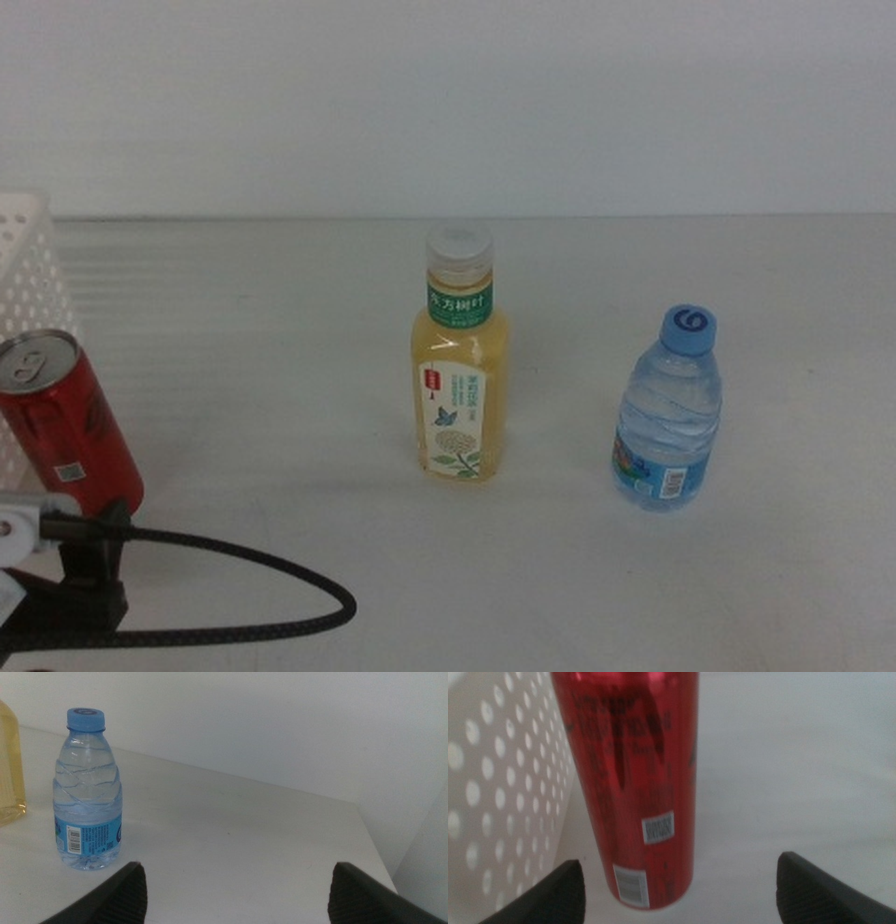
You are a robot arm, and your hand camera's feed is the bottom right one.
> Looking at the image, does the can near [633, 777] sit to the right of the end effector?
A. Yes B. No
B. No
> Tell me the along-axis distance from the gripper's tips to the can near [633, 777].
0.023 meters
